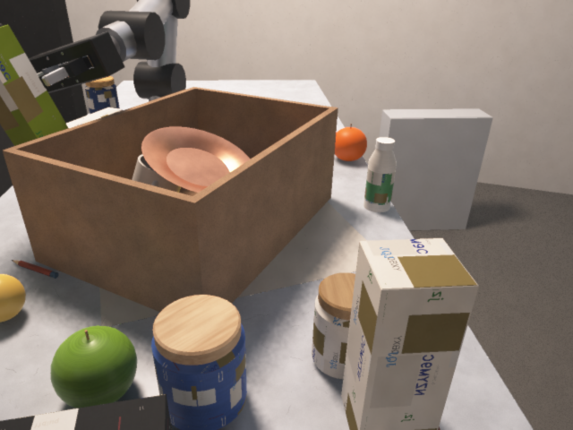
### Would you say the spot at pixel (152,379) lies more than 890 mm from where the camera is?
no

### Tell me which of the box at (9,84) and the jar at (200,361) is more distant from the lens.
the box

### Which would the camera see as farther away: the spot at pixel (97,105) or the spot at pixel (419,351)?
the spot at pixel (97,105)

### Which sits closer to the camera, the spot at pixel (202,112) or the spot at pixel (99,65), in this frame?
the spot at pixel (99,65)

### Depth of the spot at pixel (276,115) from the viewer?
about 809 mm

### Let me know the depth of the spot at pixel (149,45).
about 827 mm

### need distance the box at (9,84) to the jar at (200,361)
about 476 mm

